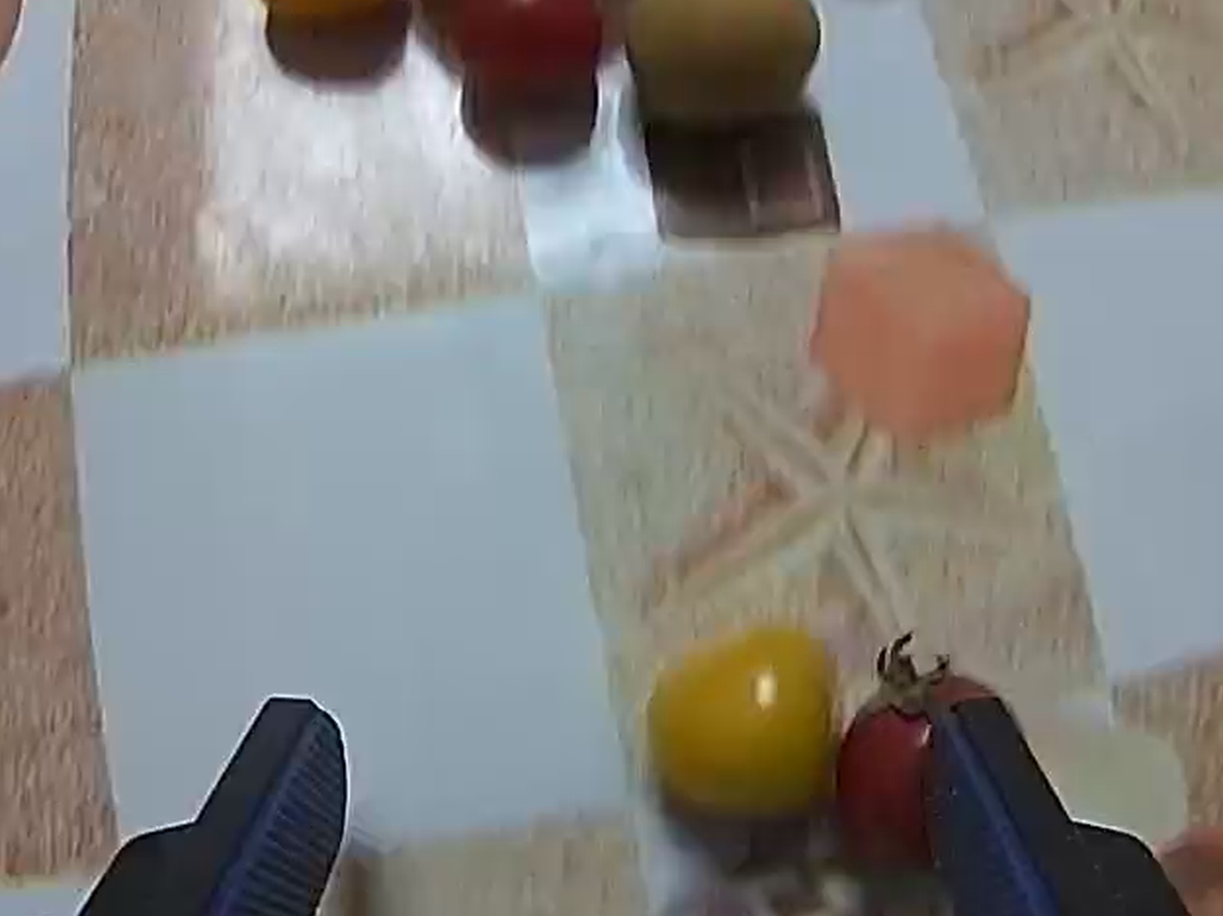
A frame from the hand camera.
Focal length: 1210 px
The width of the yellow tomato @ (745, 711) is 0.021 meters.
Looking through the camera, the yellow tomato @ (745, 711) is about 0.127 meters away.
